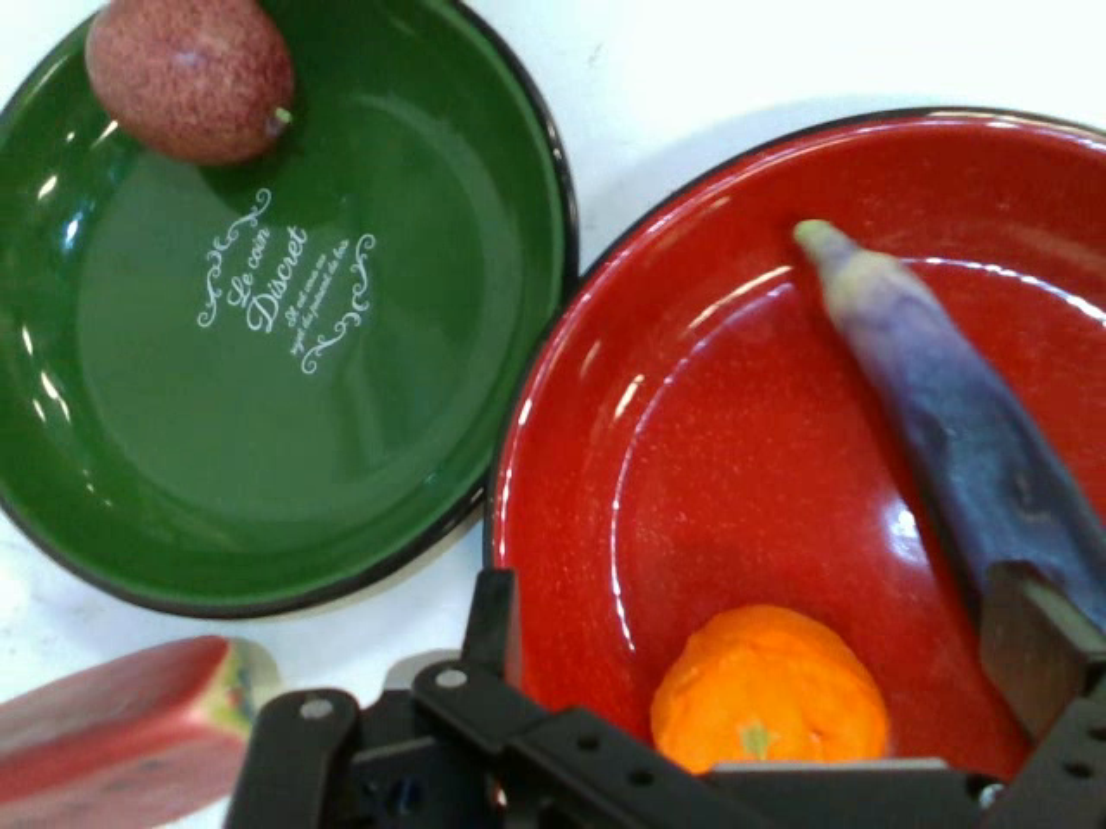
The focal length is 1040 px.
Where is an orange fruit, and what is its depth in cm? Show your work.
Position in the image: (769, 689)
Edges: (653, 694), (874, 678)
Size in the image = sqrt((874 - 653)^2 + (694 - 678)^2) = 222 px
Real size: about 5.9 cm
Depth = focal length * real size / size in the image = 1040 * 5.9 / 222 = 27.6 cm
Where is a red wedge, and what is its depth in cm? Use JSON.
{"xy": [120, 715], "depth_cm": 28.2}
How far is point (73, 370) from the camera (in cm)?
37.8
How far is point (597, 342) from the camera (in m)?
0.320
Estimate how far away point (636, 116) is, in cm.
35.5
